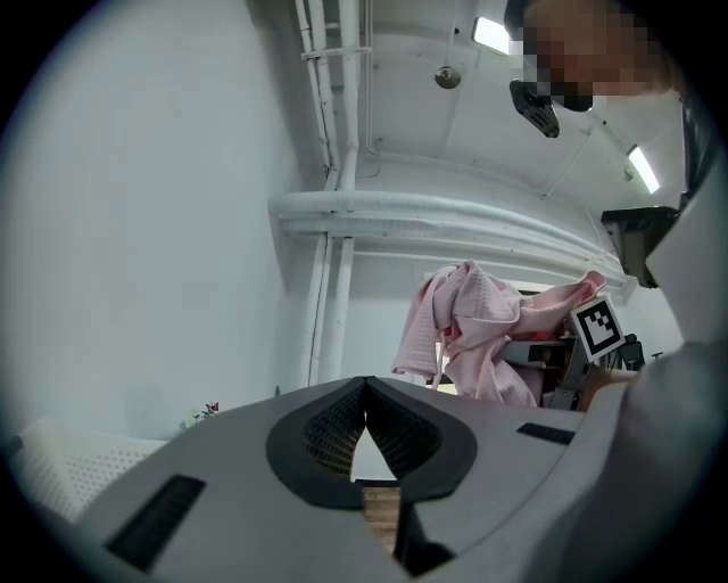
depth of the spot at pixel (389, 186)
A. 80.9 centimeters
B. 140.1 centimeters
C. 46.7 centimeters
B.

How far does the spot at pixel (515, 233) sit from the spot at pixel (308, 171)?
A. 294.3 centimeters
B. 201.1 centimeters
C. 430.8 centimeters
B.

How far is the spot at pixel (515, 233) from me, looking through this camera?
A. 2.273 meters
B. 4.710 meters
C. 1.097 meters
C.

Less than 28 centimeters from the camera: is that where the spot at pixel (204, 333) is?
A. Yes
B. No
B.

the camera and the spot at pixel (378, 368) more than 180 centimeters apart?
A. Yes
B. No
B.

